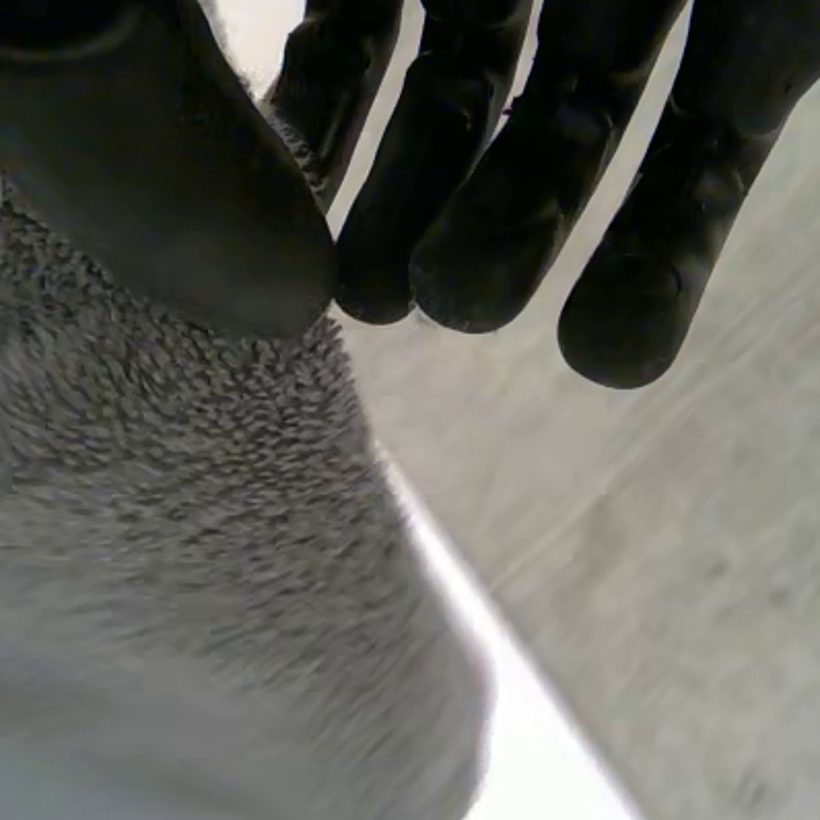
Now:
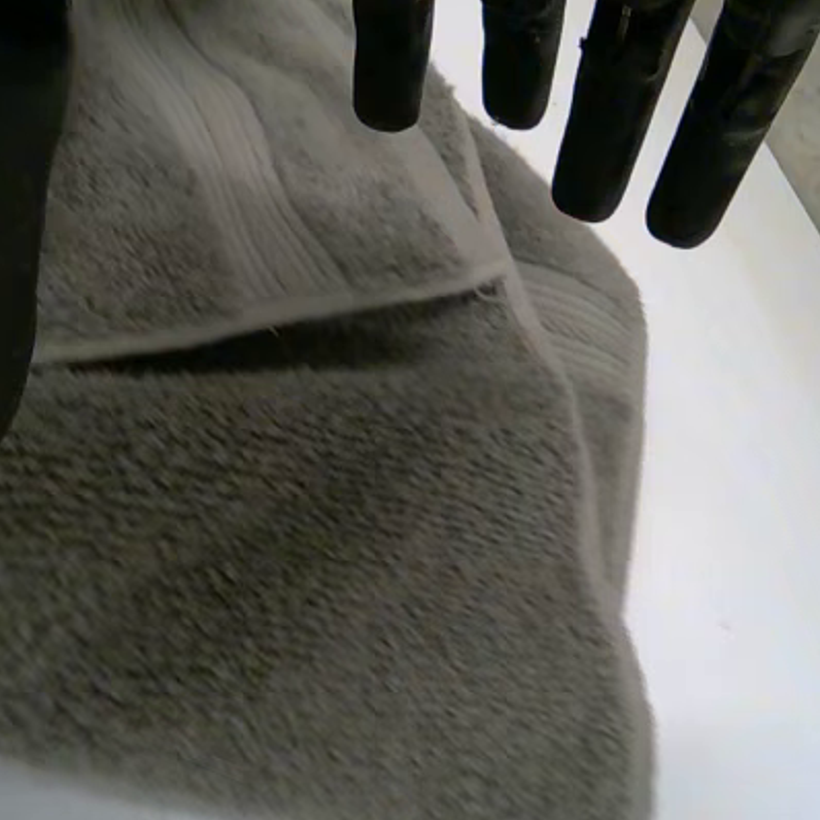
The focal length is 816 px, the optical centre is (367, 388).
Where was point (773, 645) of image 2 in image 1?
out of view
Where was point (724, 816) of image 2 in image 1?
out of view
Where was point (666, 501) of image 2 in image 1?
out of view
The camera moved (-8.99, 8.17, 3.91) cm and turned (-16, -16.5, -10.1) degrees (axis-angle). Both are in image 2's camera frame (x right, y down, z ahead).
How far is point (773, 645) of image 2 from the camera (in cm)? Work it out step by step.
Match in image 1: out of view, so can't triangulate
Depth by eye ≈ 29.5 cm
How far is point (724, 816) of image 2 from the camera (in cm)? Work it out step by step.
Match in image 1: out of view, so can't triangulate
Depth by eye ≈ 23.3 cm
